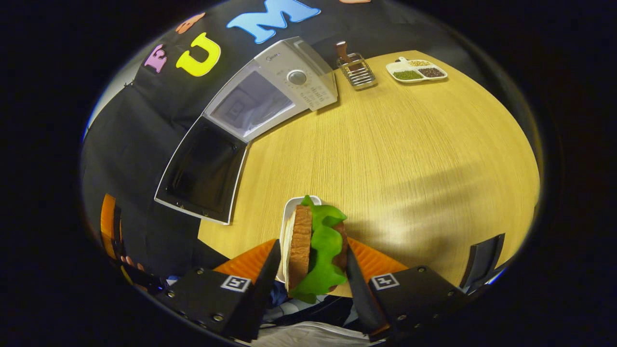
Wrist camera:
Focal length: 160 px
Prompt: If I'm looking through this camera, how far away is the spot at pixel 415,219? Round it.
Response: 6 in.

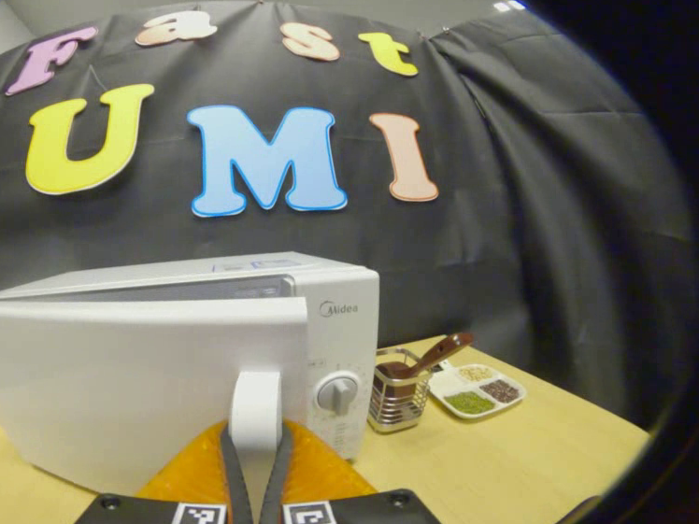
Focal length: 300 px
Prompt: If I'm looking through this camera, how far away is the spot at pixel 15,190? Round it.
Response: 13 in.

